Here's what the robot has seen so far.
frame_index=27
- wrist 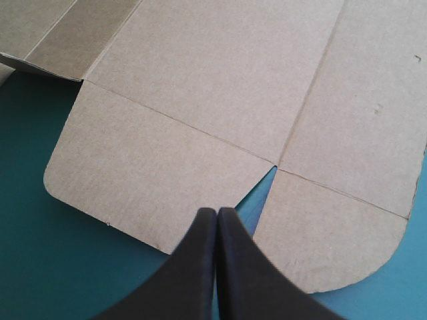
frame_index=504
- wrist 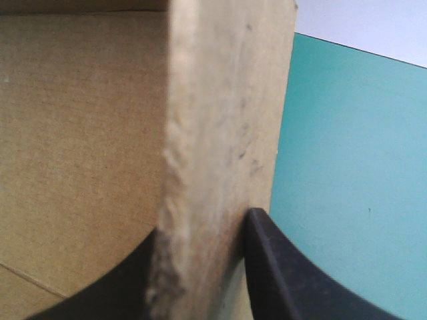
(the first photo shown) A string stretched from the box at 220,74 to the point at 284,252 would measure 15.9 centimetres.
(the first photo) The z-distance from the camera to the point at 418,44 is 30.4 centimetres.
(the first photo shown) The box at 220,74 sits 29.6 centimetres from the camera.
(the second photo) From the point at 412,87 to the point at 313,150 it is 15.6 centimetres.
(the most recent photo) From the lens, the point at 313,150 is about 43.1 centimetres away.
